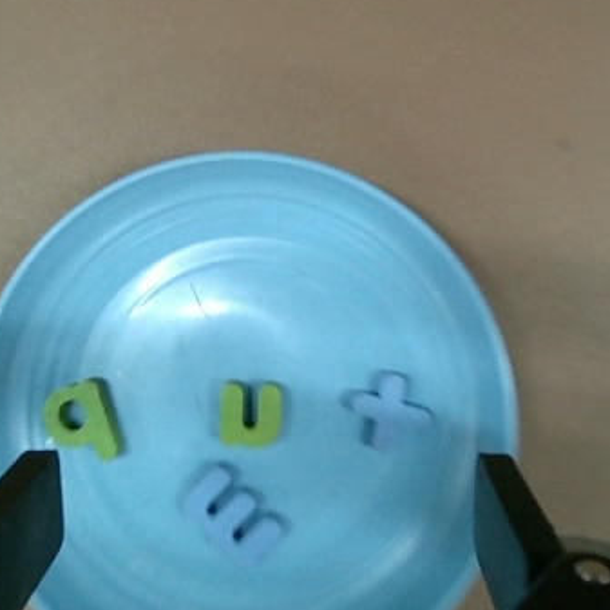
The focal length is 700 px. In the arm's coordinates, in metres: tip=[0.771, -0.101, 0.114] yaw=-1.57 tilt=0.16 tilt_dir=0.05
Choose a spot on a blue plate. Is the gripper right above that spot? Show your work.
Blue plate: pixel (252, 238)
Where the gripper would land: (288, 405)
Error right in the image ≈ -0.013 m
Error up in the image ≈ 0.066 m
Image right, in the arm's axes = (cos(yaw), sin(yaw)) = (cos(-1.57), sin(-1.57)) = (0.001, -1.000)
Image up, in the arm's axes = (-sin(yaw), cos(yaw)) = (1.000, 0.001)
Move = error right × image right + error up × image up = -0.013 × (0.001, -1.000) + 0.066 × (1.000, 0.001) = (0.066, 0.013) m
Target = tip + move = (0.771, -0.101) + (0.066, 0.013) = (0.837, -0.088) m
Length of the move = √(0.066² + 0.013²) = 0.067 m
Lined up (within 0.02 m)? 0.067 ≥ 0.02, so no
